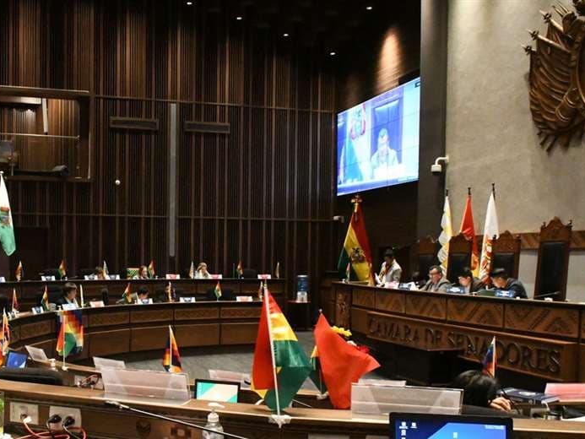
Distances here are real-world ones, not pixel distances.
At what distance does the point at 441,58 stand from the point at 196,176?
622 centimetres

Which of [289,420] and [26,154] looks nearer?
[289,420]

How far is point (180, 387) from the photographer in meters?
2.33

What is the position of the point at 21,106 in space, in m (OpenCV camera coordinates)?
(-5.98, -2.49, 13.86)

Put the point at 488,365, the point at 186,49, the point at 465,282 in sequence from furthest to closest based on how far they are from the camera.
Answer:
the point at 186,49 → the point at 465,282 → the point at 488,365

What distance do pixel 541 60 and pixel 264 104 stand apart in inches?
299

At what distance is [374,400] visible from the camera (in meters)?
2.13

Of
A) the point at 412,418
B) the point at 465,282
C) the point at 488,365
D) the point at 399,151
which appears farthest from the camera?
the point at 399,151

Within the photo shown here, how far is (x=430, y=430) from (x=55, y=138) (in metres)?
12.6

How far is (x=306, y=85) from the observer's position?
49.5 feet

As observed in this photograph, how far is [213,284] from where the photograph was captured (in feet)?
40.3

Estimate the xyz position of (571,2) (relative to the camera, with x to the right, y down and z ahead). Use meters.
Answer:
(3.51, -2.72, 7.86)

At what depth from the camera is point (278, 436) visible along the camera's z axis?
83.7 inches

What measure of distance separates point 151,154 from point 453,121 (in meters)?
6.80

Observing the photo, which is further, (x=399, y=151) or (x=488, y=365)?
(x=399, y=151)

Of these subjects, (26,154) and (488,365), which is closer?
(488,365)

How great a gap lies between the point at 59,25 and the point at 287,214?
6455mm

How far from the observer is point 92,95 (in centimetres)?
1331

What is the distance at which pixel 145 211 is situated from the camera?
546 inches

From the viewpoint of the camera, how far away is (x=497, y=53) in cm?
937

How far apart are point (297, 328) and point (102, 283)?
13.8ft

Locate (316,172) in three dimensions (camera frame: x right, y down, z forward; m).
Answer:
(0.57, -1.13, 15.07)

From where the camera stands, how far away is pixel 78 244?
43.7 ft
